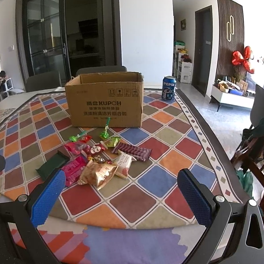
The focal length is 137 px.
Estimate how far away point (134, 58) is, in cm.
142.7
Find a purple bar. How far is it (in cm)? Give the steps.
Position in the image: (133, 152)
Edge pixels: (114, 147), (150, 156)
Apparent span = √((150 − 114)² + (156 − 147)²) = 37 px
Physical span ≈ 9.5 cm
Distance = focal length × physical span / apparent span = 137 × 9.5 / 37 = 35.2 cm
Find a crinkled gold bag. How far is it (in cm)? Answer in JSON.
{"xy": [99, 173], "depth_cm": 25.2}
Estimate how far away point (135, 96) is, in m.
0.37
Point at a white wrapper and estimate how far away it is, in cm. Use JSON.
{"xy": [125, 164], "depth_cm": 29.1}
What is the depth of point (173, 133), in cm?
40.9
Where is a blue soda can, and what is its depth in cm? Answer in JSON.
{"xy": [168, 88], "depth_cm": 57.3}
